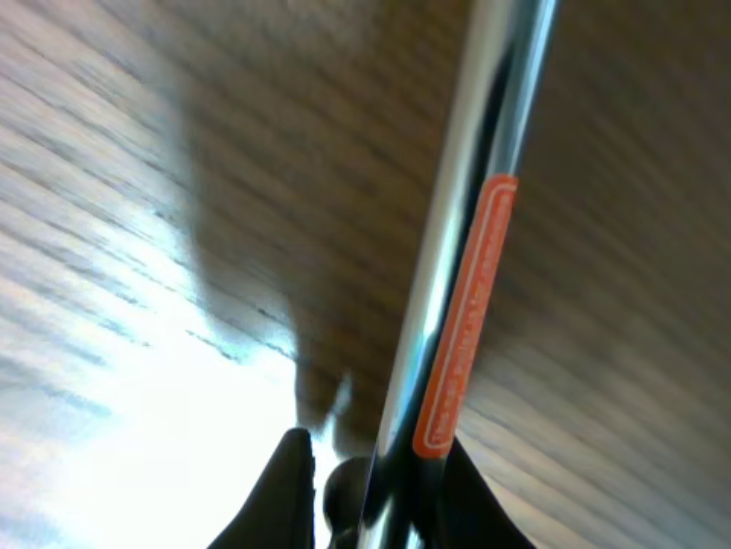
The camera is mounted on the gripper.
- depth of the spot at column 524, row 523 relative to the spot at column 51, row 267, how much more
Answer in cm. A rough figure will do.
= 3
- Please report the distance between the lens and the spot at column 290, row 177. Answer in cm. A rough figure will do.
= 8
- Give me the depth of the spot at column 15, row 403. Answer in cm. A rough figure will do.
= 10
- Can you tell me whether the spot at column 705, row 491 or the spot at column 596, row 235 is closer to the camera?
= spot at column 596, row 235
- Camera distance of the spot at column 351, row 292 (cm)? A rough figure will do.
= 9
